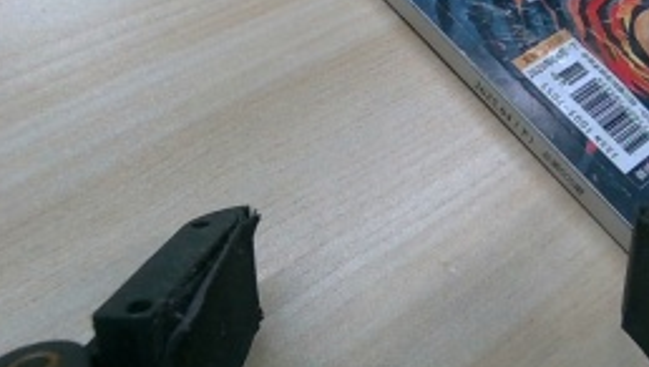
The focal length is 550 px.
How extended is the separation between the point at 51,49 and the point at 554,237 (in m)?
0.13

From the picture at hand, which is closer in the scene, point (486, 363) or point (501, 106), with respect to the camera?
point (486, 363)

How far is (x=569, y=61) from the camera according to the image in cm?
13.6

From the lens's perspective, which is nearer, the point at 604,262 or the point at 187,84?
the point at 604,262

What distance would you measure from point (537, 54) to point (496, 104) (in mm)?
17

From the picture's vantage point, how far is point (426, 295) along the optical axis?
4.54 inches

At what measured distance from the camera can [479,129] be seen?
13.6 cm

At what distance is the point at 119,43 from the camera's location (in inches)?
5.74

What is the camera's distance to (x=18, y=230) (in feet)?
0.40

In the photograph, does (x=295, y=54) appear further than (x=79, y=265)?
Yes

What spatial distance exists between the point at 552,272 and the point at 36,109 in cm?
12.5

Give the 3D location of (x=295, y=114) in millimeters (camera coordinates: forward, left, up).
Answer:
(137, 6, 17)

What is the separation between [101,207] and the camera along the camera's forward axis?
0.411ft

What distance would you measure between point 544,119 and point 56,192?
0.11m

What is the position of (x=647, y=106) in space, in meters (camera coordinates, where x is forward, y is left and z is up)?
(0.130, -0.082, 0.020)

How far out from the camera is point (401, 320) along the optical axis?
0.371 feet

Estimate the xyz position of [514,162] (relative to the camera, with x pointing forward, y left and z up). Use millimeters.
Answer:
(131, -47, 5)

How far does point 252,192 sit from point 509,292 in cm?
6.2

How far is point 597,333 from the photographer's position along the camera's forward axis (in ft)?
0.36

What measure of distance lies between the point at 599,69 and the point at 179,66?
4.22 inches

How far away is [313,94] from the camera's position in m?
0.14
